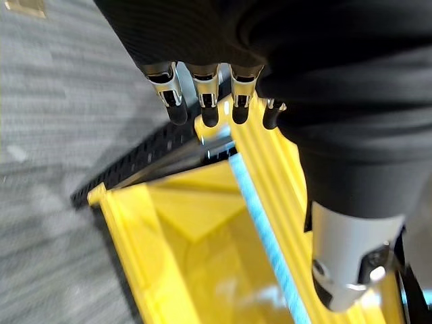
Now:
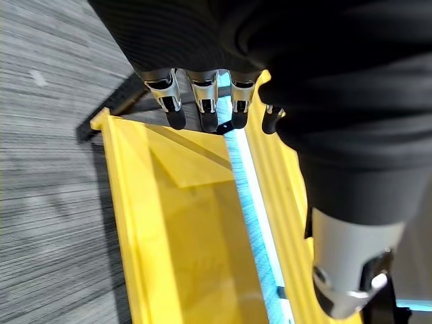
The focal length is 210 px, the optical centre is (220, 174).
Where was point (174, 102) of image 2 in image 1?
on the gripper
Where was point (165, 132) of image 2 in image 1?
[168, 185]
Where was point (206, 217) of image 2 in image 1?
[227, 263]
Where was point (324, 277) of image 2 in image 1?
on the gripper
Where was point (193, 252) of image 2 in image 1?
[221, 310]
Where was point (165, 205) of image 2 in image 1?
[184, 270]
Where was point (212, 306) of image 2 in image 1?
out of view
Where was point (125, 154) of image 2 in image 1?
[132, 230]
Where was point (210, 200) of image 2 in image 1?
[227, 242]
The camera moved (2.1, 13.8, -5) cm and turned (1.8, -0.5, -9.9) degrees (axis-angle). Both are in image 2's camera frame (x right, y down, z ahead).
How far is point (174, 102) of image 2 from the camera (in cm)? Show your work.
Same point in image 1: it moves with the camera, so can't triangulate
Estimated depth ≈ 14.6 cm
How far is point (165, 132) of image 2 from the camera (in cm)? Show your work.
Same point in image 1: (168, 185)
Lens distortion: small
With the camera's turn undone = (168, 185) rotated by (-1.8, 0.5, 9.9) degrees = (168, 183)
Parallax in y = 183 − 132 = 51 px
Pixels from centre = 183 − 174 = 9 px
Depth = (focal length × move down − pixels from centre × move ahead) ÷ parallax = (210 × 13.8 − 9 × (-5)) ÷ 51 = (2898 − (-45)) ÷ 51 = 2943 ÷ 51 = 57.7 cm
